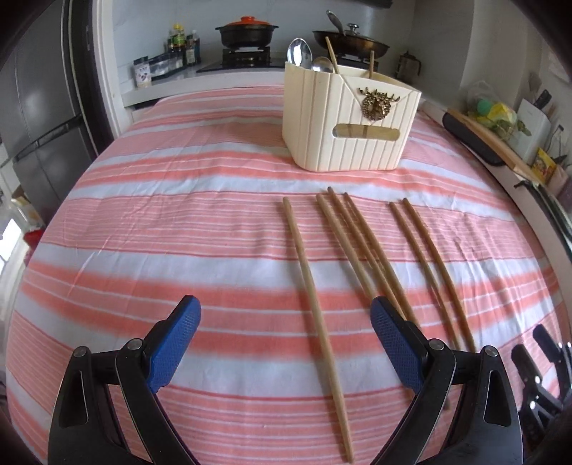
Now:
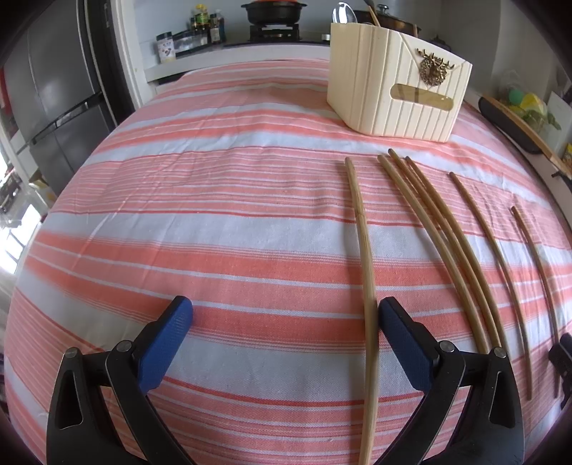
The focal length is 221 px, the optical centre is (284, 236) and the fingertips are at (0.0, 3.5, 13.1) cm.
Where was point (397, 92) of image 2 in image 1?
[345, 128]
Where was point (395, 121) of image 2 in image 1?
[339, 157]
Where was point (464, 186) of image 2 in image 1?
[404, 213]
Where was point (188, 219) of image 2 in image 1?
[158, 258]
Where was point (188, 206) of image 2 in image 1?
[158, 247]
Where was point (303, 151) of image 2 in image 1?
[250, 194]
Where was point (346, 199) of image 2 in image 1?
[281, 239]
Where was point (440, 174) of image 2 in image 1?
[379, 205]
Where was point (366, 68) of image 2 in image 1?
[309, 111]
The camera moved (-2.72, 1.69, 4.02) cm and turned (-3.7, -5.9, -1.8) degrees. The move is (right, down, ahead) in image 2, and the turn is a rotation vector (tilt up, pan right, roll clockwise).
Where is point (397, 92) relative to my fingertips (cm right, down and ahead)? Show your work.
Same point in image 1: (345, 128)
Lens distortion: too large to triangulate
Depth by eye ~ 16.9 cm
Right of the camera ~ 11.6 cm
Down from the camera ~ -14.8 cm
Offset = (right, down, depth) - fingertips = (11.6, -14.8, 16.9) - (0.0, 3.5, 13.1) = (11.6, -18.3, 3.8) cm
Would the fingertips close on that exact spot? no
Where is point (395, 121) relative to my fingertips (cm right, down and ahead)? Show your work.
Same point in image 1: (339, 157)
Lens distortion: too large to triangulate
Depth by eye ~ 19.7 cm
Right of the camera ~ 12.3 cm
Down from the camera ~ -12.7 cm
Offset = (right, down, depth) - fingertips = (12.3, -12.7, 19.7) - (0.0, 3.5, 13.1) = (12.3, -16.2, 6.6) cm
Would the fingertips close on that exact spot? no
